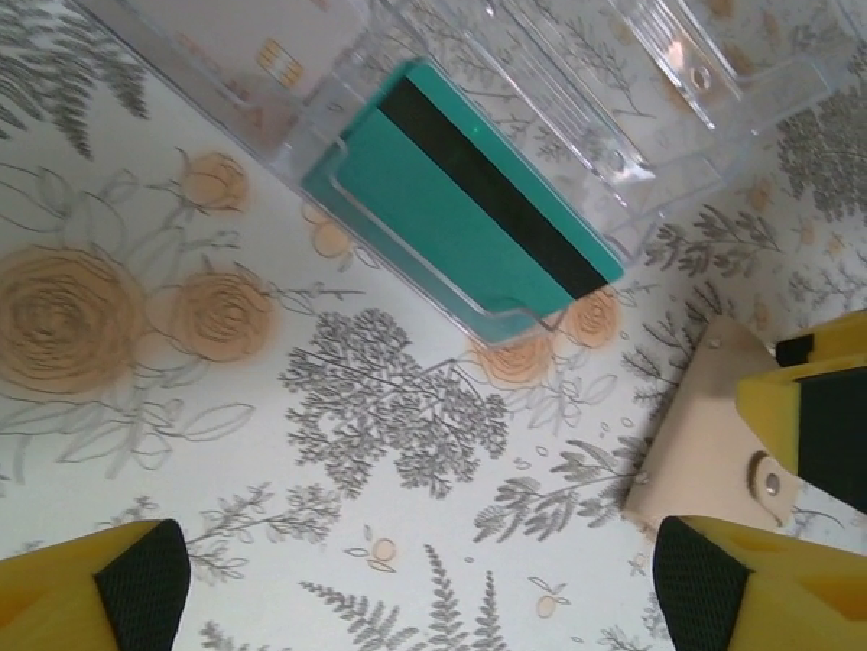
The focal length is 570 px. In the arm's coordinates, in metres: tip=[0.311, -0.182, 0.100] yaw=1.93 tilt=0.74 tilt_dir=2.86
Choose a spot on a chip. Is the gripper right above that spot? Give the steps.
Chip: pixel (285, 64)
Going straight down, the gripper lands at: (281, 485)
Offset right in the image: about -0.009 m
Offset up in the image: about 0.113 m
Image right, in the arm's axes = (cos(yaw), sin(yaw)) = (cos(1.93), sin(1.93)) = (-0.352, 0.936)
Image up, in the arm's axes = (-sin(yaw), cos(yaw)) = (-0.936, -0.352)
Move = offset right * image right + offset up * image up = -0.009 * (-0.352, 0.936) + 0.113 * (-0.936, -0.352) = (-0.103, -0.048) m
Goal = tip + move = (0.311, -0.182) + (-0.103, -0.048) = (0.208, -0.230) m
Distance to move = sqrt((-0.103)^2 + (-0.048)^2) = 0.114 m
Lined up (within 0.02 m)? 0.114 >= 0.02, so no
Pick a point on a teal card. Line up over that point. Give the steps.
Teal card: pixel (463, 207)
Going straight down, the gripper lands at: (281, 485)
Offset right in the image: about 0.043 m
Offset up in the image: about 0.081 m
Image right, in the arm's axes = (cos(yaw), sin(yaw)) = (cos(1.93), sin(1.93)) = (-0.352, 0.936)
Image up, in the arm's axes = (-sin(yaw), cos(yaw)) = (-0.936, -0.352)
Move = offset right * image right + offset up * image up = 0.043 * (-0.352, 0.936) + 0.081 * (-0.936, -0.352) = (-0.091, 0.012) m
Goal = tip + move = (0.311, -0.182) + (-0.091, 0.012) = (0.220, -0.170) m
Distance to move = sqrt((-0.091)^2 + 0.012^2) = 0.092 m
Lined up before the move (within 0.02 m)? 0.092 >= 0.02, so no
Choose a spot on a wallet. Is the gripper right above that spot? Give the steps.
Wallet: pixel (708, 426)
Going straight down, the gripper lands at: (281, 485)
Offset right in the image: about 0.184 m
Offset up in the image: about 0.012 m
Image right, in the arm's axes = (cos(yaw), sin(yaw)) = (cos(1.93), sin(1.93)) = (-0.352, 0.936)
Image up, in the arm's axes = (-sin(yaw), cos(yaw)) = (-0.936, -0.352)
Move = offset right * image right + offset up * image up = 0.184 * (-0.352, 0.936) + 0.012 * (-0.936, -0.352) = (-0.076, 0.168) m
Goal = tip + move = (0.311, -0.182) + (-0.076, 0.168) = (0.235, -0.014) m
Distance to move = sqrt((-0.076)^2 + 0.168^2) = 0.184 m
Lined up (within 0.02 m)? 0.184 >= 0.02, so no
